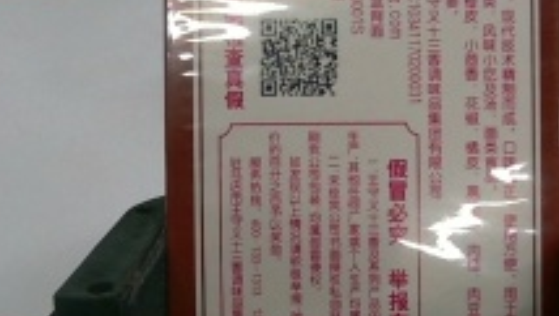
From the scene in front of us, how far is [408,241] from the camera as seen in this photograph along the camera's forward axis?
2.87 inches

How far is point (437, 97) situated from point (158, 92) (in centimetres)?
26.3

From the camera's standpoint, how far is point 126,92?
1.049 feet

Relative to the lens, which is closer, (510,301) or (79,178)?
(510,301)

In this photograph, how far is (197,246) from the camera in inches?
2.94

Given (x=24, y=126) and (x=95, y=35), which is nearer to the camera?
(x=24, y=126)

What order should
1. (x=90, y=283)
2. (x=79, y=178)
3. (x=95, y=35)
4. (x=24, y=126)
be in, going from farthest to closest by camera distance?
(x=95, y=35) > (x=24, y=126) > (x=79, y=178) > (x=90, y=283)

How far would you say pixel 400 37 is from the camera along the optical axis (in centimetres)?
7.4

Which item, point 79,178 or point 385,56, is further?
point 79,178

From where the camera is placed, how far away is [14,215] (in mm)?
243

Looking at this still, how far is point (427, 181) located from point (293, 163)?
0.69 inches

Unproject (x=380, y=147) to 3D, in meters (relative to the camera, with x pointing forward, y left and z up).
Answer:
(0.074, -0.013, 0.001)

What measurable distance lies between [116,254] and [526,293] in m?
0.055

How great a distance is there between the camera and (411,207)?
0.073 m

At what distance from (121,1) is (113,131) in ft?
0.508

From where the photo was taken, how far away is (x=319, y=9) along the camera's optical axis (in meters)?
0.075

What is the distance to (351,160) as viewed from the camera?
0.243ft

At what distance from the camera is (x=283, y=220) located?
74 mm

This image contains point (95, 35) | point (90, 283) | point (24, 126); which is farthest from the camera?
point (95, 35)

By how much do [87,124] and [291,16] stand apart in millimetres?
241

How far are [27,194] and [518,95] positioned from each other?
0.752 ft

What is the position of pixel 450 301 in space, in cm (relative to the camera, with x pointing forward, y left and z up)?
(7.3, -2.3, -1.9)

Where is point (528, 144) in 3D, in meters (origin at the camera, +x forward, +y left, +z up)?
(0.074, -0.033, 0.002)
